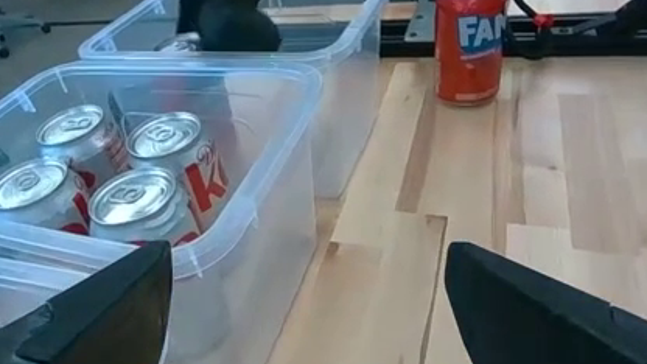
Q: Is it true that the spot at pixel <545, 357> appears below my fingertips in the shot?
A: Yes
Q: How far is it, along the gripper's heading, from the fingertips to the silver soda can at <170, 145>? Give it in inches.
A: 9.1 inches
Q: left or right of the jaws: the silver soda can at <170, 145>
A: Left
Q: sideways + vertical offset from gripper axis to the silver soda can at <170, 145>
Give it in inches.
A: 3.0 inches to the left; 1.7 inches down
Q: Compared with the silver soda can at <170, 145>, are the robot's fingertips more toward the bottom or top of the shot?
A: Bottom
